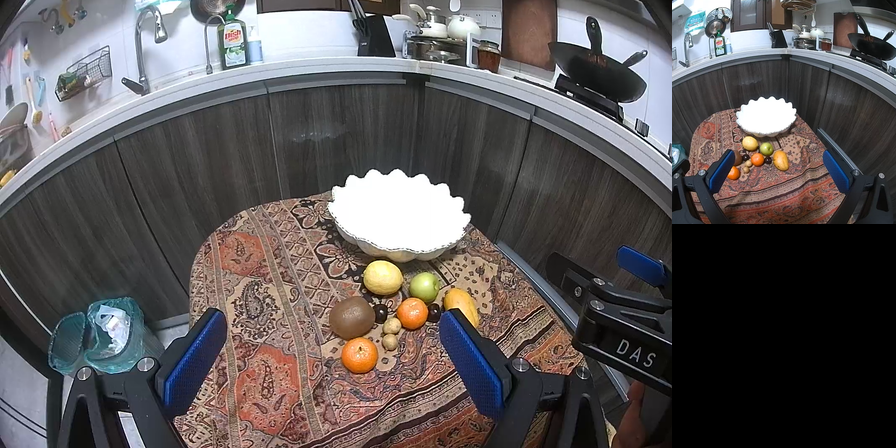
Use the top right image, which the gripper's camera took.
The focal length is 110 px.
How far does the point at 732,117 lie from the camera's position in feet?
1.82

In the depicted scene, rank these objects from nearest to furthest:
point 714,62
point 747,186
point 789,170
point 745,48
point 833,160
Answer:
1. point 833,160
2. point 747,186
3. point 789,170
4. point 714,62
5. point 745,48

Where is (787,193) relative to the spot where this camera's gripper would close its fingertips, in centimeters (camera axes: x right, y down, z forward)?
(2.0, 20.1, 12.8)

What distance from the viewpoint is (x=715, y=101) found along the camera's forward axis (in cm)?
61.4

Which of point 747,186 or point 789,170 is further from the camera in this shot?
point 789,170

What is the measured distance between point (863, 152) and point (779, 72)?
2.300ft

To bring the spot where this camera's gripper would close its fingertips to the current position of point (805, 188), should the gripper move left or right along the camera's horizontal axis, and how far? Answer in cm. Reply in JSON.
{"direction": "right", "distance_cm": 7.2}

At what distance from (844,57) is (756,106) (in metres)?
0.50

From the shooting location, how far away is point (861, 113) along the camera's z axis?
1.022 ft

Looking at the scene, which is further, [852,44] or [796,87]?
[796,87]

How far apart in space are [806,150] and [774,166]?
136 mm

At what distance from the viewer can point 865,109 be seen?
0.29m

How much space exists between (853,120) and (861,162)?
0.20m

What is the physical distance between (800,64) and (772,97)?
25.9 centimetres

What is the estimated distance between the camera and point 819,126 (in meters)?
0.57

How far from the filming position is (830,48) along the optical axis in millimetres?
808

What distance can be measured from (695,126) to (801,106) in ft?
2.68

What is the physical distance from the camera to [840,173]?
67 mm

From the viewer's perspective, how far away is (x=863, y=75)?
254 mm

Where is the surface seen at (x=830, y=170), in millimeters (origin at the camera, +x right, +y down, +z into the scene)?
(47, 56, 85)

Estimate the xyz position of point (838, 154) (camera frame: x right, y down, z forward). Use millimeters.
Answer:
(284, 215, 464)

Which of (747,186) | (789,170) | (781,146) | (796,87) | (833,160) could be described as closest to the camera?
(833,160)

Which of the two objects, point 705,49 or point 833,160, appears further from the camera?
point 705,49

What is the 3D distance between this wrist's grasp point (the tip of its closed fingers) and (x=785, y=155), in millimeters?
244

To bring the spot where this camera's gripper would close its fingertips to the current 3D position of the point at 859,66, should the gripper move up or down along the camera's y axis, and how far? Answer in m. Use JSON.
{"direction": "up", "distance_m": 0.196}

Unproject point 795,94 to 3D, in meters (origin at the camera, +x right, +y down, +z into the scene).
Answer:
(0.077, -0.123, 0.728)

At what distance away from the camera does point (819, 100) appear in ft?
1.71
